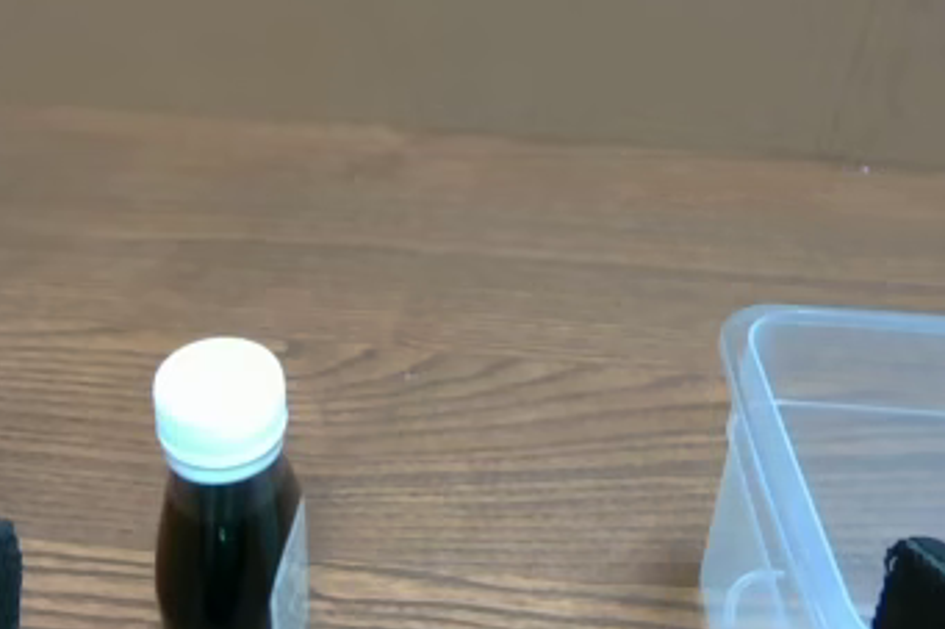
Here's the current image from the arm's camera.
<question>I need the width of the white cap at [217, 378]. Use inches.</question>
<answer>1.1 inches</answer>
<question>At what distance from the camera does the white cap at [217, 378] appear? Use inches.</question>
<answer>8.2 inches</answer>
